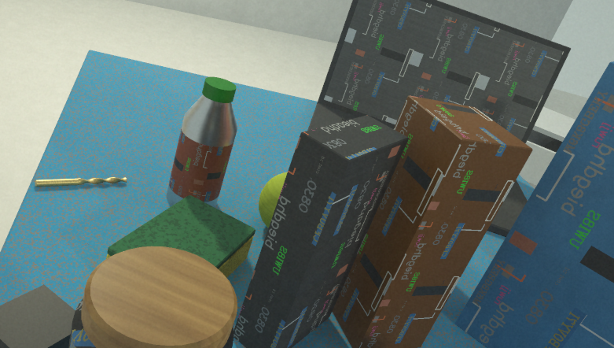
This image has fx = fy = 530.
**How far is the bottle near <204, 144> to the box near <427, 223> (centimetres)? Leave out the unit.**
22.7

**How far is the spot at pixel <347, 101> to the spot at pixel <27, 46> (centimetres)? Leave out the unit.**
205.9

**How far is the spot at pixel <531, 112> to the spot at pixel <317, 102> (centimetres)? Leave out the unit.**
35.9

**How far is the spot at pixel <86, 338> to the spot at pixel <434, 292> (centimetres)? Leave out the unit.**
29.1

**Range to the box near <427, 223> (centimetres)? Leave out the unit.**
38.1

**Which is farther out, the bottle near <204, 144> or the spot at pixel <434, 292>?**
bottle near <204, 144>

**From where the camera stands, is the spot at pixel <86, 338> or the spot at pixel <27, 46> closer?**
spot at pixel <86, 338>

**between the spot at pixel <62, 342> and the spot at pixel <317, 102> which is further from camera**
spot at pixel <317, 102>

